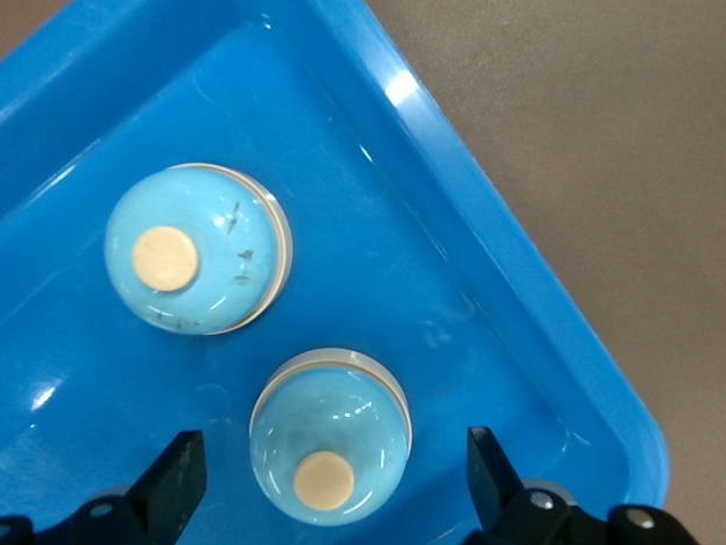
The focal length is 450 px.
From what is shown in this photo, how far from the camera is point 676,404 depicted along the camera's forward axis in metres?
0.19

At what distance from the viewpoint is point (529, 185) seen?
0.584 ft

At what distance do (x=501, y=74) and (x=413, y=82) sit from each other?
0.05 metres

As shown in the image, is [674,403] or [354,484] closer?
[354,484]

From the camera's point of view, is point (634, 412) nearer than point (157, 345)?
Yes

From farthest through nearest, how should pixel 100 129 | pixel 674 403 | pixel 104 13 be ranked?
pixel 674 403, pixel 100 129, pixel 104 13

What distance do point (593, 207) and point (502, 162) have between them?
0.137 ft

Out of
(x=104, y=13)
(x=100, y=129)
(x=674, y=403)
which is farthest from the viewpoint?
(x=674, y=403)

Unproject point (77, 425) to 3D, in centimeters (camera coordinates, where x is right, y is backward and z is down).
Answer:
(-12.1, -18.7, 6.5)

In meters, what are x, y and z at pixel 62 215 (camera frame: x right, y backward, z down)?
(-0.119, -0.176, -0.023)

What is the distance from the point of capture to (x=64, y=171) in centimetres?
17.3

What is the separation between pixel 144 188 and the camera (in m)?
0.14

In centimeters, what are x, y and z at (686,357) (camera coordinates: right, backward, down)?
(13.7, -18.7, 3.6)

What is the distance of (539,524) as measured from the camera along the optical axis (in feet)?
0.31

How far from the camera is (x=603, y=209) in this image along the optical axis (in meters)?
0.18

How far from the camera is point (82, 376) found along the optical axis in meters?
0.18

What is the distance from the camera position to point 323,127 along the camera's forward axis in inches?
6.80

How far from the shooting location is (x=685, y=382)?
0.616 ft

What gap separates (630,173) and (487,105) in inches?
2.53

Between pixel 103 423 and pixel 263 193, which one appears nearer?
pixel 263 193

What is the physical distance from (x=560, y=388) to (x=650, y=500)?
50mm

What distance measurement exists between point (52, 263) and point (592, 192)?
0.22 meters

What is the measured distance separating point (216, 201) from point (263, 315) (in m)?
0.06
